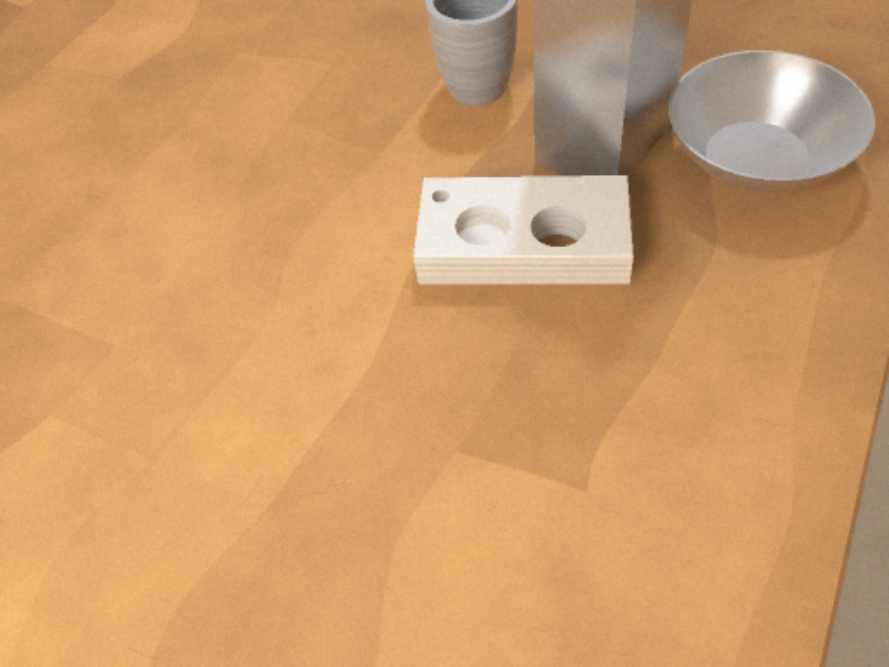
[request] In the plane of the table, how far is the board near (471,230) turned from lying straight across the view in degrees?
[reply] 4
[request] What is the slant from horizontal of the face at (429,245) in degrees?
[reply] 0
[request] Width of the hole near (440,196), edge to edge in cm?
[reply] 0.8
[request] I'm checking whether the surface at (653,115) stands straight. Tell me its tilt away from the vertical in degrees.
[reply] 0
